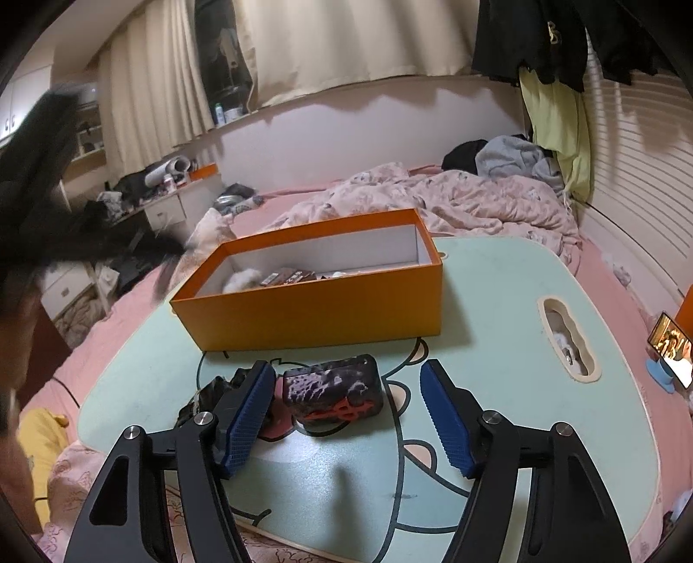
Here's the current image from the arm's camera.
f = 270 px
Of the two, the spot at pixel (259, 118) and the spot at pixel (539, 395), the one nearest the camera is the spot at pixel (539, 395).
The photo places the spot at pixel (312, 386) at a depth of 15.1 centimeters.
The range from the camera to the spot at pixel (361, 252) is 31.2 centimeters.
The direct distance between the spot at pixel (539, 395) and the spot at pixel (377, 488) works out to 12.6 centimeters.
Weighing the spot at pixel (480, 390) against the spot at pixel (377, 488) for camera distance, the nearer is the spot at pixel (377, 488).
